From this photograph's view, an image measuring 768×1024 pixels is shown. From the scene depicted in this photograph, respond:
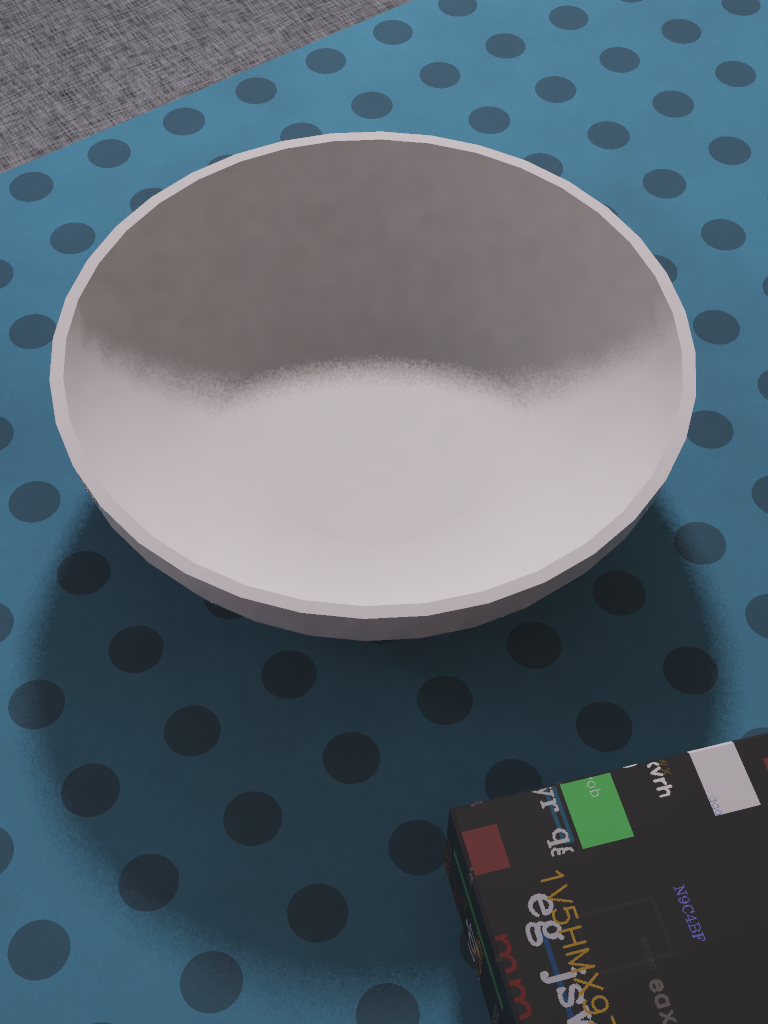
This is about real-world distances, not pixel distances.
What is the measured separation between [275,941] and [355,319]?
16.4 centimetres

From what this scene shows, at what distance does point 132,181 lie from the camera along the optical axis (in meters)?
0.436

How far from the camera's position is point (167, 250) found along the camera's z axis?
1.242ft

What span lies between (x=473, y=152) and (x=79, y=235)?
115 millimetres

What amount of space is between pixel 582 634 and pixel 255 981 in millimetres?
107

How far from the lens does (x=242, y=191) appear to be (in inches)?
15.19

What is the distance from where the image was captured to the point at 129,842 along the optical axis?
0.319m

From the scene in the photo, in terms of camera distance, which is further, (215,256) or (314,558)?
(215,256)

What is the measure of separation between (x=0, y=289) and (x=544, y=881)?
224 mm

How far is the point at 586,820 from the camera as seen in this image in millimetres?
292

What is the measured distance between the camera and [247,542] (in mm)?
357

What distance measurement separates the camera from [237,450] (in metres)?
0.374

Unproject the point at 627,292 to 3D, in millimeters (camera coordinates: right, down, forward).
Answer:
(59, -53, 369)

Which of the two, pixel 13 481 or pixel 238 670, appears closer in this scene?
pixel 238 670

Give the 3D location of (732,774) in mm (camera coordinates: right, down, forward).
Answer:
(68, 51, 298)

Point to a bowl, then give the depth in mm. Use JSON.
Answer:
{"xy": [373, 383], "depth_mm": 388}

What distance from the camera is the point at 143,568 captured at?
1.178 feet
